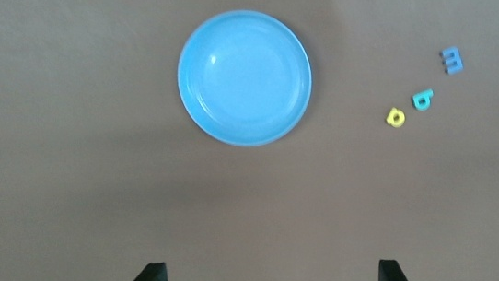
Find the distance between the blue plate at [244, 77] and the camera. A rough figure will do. 0.55m
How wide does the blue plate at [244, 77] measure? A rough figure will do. 0.20m
